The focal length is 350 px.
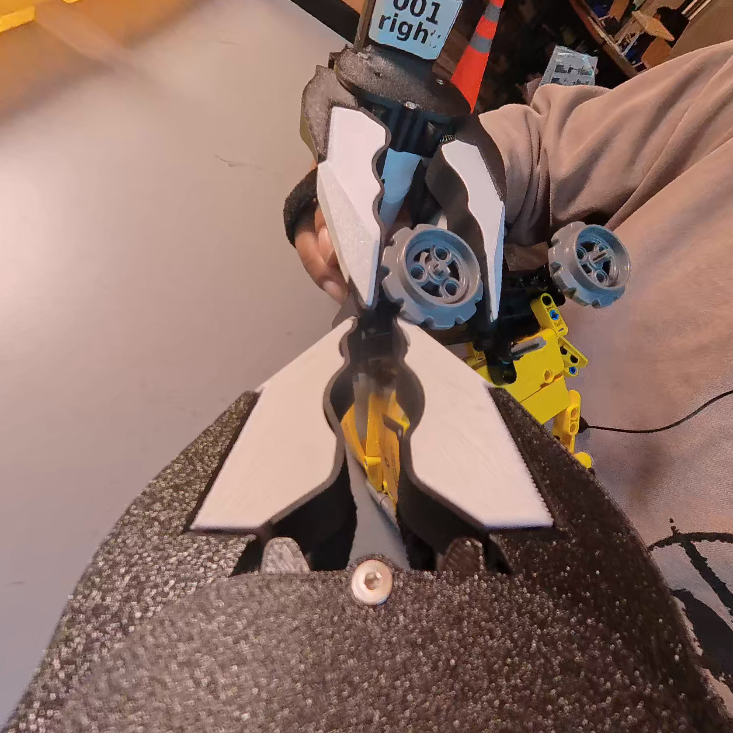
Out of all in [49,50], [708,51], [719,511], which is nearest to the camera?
[719,511]

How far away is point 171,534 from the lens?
0.211ft

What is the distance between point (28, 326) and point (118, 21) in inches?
10.69

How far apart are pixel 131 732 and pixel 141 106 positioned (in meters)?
0.34

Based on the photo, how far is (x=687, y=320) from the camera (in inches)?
9.30

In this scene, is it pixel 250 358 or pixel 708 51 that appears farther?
pixel 708 51

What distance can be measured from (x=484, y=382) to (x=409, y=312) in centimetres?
3.6

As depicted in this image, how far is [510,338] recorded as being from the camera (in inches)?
6.09

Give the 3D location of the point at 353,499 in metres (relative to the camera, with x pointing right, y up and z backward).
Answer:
(-0.007, -0.080, -0.212)

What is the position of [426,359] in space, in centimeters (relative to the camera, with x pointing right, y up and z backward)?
(1.9, 0.2, -10.8)

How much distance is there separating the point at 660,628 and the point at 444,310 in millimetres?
93

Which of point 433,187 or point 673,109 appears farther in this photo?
point 673,109

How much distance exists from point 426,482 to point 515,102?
3.92 meters

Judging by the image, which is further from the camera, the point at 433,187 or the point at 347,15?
the point at 347,15

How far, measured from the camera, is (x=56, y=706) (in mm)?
46

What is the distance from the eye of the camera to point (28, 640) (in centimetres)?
13.5

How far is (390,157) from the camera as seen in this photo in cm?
17.8

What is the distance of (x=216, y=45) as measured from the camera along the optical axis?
1.066 feet

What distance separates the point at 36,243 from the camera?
0.617ft

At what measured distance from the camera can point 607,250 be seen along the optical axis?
0.473 feet

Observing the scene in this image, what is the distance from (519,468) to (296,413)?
0.05 metres

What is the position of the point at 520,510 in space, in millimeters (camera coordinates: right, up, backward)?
(29, -27, -66)

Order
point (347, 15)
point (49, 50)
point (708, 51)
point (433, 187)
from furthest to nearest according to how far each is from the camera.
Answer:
1. point (347, 15)
2. point (708, 51)
3. point (49, 50)
4. point (433, 187)
